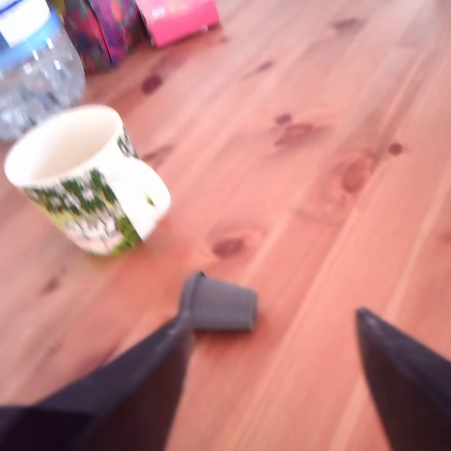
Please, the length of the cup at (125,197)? roughly 11.0 centimetres
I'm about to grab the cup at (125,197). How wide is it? roughly 7.2 centimetres
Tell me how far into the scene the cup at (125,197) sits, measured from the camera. roughly 29.4 centimetres
